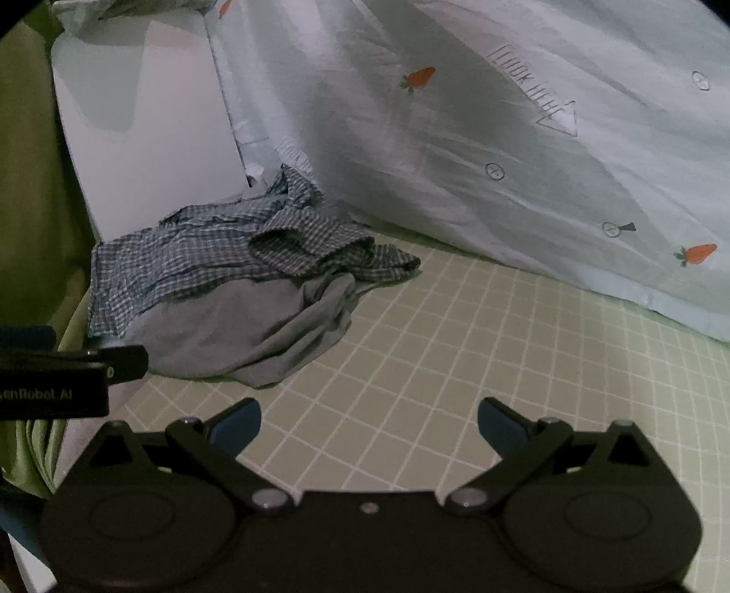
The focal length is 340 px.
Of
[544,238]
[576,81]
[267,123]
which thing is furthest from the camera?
[267,123]

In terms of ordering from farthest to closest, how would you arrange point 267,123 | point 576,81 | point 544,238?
1. point 267,123
2. point 544,238
3. point 576,81

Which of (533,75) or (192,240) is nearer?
(533,75)

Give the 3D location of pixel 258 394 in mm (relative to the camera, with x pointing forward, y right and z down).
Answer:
(361, -130, 89)

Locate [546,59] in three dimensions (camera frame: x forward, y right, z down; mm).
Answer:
(293, 219, -323)

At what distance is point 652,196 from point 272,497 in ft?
1.695

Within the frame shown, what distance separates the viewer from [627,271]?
419mm

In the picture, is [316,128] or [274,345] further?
[316,128]

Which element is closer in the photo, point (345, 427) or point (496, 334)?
point (345, 427)

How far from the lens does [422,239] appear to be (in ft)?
2.040

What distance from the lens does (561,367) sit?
1.206 feet

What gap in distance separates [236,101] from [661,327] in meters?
0.966

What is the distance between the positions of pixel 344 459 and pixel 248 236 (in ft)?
1.261

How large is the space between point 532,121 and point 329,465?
46.9 centimetres

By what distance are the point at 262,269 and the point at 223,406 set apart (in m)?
0.203

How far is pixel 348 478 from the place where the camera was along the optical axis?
0.280 metres

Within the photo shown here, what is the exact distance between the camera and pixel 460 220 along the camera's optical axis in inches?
21.12

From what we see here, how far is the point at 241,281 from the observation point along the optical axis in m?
0.443

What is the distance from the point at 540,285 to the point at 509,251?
77 millimetres

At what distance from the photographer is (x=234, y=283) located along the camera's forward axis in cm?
43.9

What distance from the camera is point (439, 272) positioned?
534 millimetres

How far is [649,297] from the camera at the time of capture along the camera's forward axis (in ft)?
1.375

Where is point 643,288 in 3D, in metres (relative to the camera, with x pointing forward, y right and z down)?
(0.416, 0.434, -0.045)
